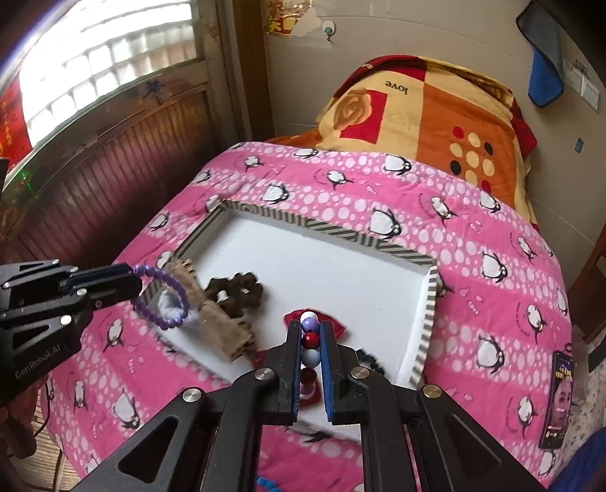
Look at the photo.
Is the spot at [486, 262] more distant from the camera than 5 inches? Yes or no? Yes
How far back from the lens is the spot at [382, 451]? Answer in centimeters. Somewhere near 4.0 centimeters.
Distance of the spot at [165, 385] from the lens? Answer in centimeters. Somewhere near 21.8 centimeters.
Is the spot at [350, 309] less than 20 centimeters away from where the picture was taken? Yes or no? No
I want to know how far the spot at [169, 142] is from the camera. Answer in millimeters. 468 millimeters from the camera.
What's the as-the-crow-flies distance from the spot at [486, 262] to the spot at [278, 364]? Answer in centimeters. ~35.7 centimeters
